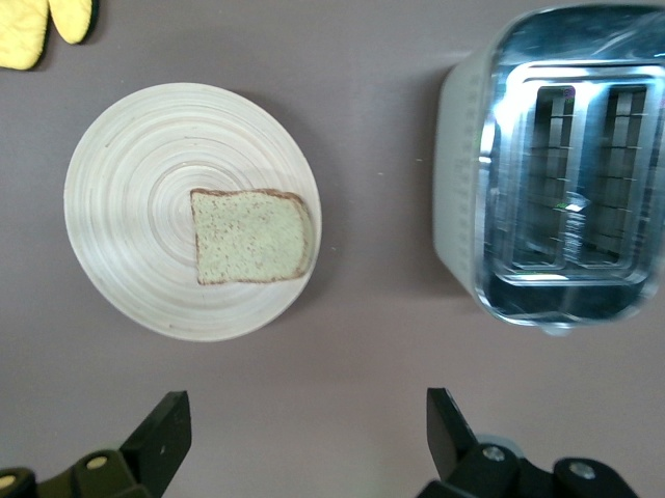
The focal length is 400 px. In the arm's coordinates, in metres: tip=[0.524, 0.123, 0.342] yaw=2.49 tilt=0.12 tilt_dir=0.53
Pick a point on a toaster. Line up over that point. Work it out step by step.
Toaster: pixel (548, 197)
Where the gripper would land: (336, 234)
Offset right in the picture: about 0.182 m
Offset up in the picture: about 0.060 m
Picture right, in the arm's axes = (cos(yaw), sin(yaw)) = (cos(2.49), sin(2.49)) = (-0.795, 0.606)
Picture up, in the arm's axes = (-sin(yaw), cos(yaw)) = (-0.606, -0.795)
Move = offset right * picture right + offset up * picture up = 0.182 * (-0.795, 0.606) + 0.060 * (-0.606, -0.795) = (-0.181, 0.063) m
Goal = tip + move = (0.524, 0.123) + (-0.181, 0.063) = (0.343, 0.186) m
Distance to move = sqrt((-0.181)^2 + 0.063^2) = 0.192 m
Lined up before moving (within 0.02 m)? 0.192 >= 0.02, so no
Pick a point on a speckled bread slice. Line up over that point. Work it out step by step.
Speckled bread slice: pixel (255, 236)
Where the gripper would land: (336, 234)
Offset right in the picture: about -0.094 m
Offset up in the picture: about 0.006 m
Picture right, in the arm's axes = (cos(yaw), sin(yaw)) = (cos(2.49), sin(2.49)) = (-0.795, 0.606)
Picture up, in the arm's axes = (-sin(yaw), cos(yaw)) = (-0.606, -0.795)
Move = offset right * picture right + offset up * picture up = -0.094 * (-0.795, 0.606) + 0.006 * (-0.606, -0.795) = (0.071, -0.062) m
Goal = tip + move = (0.524, 0.123) + (0.071, -0.062) = (0.595, 0.061) m
Distance to move = sqrt(0.071^2 + (-0.062)^2) = 0.094 m
Lined up before moving (within 0.02 m)? 0.094 >= 0.02, so no
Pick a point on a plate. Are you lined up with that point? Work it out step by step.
Plate: pixel (171, 139)
Where the gripper would land: (336, 234)
Offset right in the picture: about -0.188 m
Offset up in the picture: about 0.117 m
Picture right, in the arm's axes = (cos(yaw), sin(yaw)) = (cos(2.49), sin(2.49)) = (-0.795, 0.606)
Picture up, in the arm's axes = (-sin(yaw), cos(yaw)) = (-0.606, -0.795)
Move = offset right * picture right + offset up * picture up = -0.188 * (-0.795, 0.606) + 0.117 * (-0.606, -0.795) = (0.079, -0.207) m
Goal = tip + move = (0.524, 0.123) + (0.079, -0.207) = (0.603, -0.084) m
Distance to move = sqrt(0.079^2 + (-0.207)^2) = 0.222 m
Lined up (within 0.02 m)? 0.222 >= 0.02, so no
